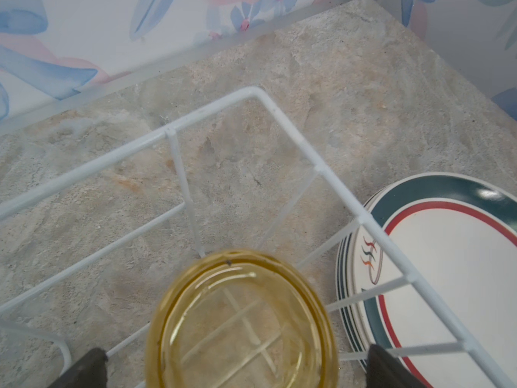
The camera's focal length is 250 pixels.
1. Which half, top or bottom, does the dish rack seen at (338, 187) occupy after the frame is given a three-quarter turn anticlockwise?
bottom
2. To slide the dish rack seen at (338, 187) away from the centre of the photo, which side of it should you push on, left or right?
left
